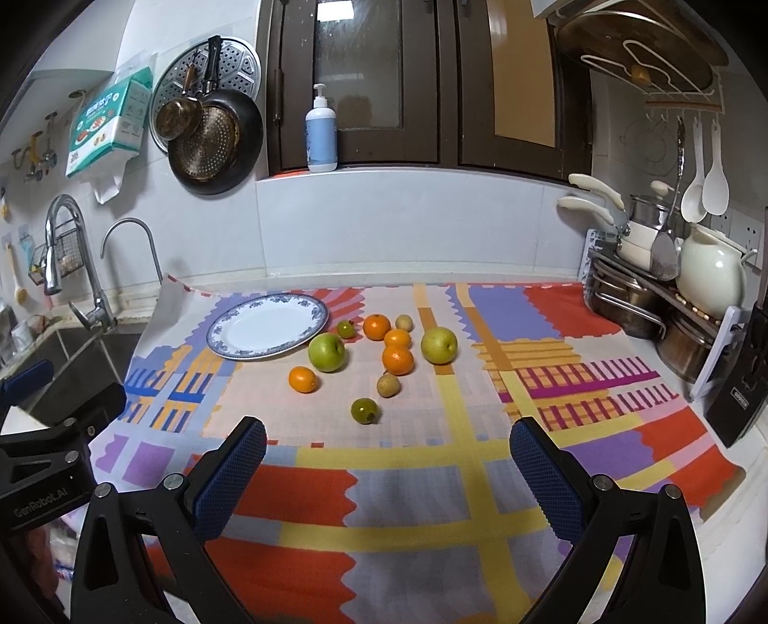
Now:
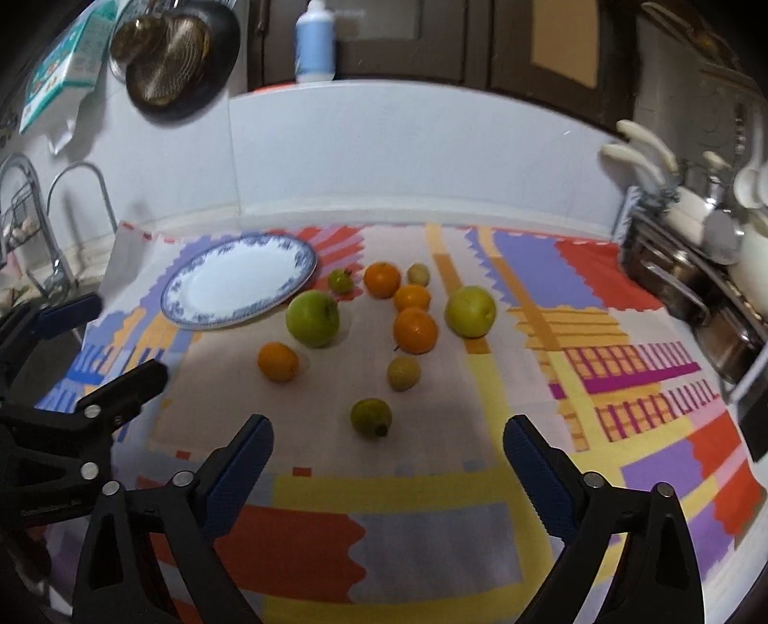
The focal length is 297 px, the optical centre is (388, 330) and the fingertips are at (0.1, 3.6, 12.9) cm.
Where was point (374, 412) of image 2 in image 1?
[365, 406]
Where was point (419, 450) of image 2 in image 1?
[397, 432]
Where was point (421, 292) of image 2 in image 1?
[403, 335]
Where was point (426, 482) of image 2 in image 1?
[400, 451]
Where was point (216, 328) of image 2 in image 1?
[254, 359]
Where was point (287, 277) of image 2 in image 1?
[306, 326]
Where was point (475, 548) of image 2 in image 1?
[434, 494]
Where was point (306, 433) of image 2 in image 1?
[320, 422]
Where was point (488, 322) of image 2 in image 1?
[452, 352]
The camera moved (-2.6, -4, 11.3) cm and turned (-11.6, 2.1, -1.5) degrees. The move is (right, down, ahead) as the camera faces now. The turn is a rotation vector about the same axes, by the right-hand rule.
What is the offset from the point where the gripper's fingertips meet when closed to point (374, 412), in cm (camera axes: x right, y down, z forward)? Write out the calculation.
In image 1: (365, 406)
Lens distortion: small
Without the rotation = (365, 406) rotated by (11.6, -2.1, 1.5) degrees = (354, 344)
Shift in y = 344 - 412 = -68 px
Pixels from centre = 344 - 330 = 14 px
Depth = (focal length * move down - pixels from centre * move ahead) / shift = (297 * (-4) - 14 * 11.3) / (-68) = (-1188 - 158.2) / (-68) = -1346.2 / (-68) = 19.8 cm
Right of the camera: about -1.0 cm
Down from the camera: about 5.7 cm
Offset = (right, down, depth) - fingertips = (-1.0, 5.7, 19.8) - (0.1, 3.6, 12.9) = (-1.1, 2.1, 6.9) cm
Between the fingers? no
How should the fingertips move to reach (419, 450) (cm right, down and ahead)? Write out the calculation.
In image 1: (397, 432)
Lens distortion: small
Without the rotation = (397, 432) rotated by (11.6, -2.1, 1.5) degrees = (384, 368)
Shift in y = 368 - 450 = -82 px
Pixels from centre = 368 - 330 = 38 px
Depth = (focal length * move down - pixels from centre * move ahead) / shift = (297 * (-4) - 38 * 11.3) / (-82) = (-1188 - 429.4) / (-82) = -1617.4 / (-82) = 19.7 cm
Right of the camera: about 2.2 cm
Down from the camera: about 8.5 cm
Offset = (right, down, depth) - fingertips = (2.2, 8.5, 19.7) - (0.1, 3.6, 12.9) = (2.1, 4.9, 6.8) cm
Between the fingers? no
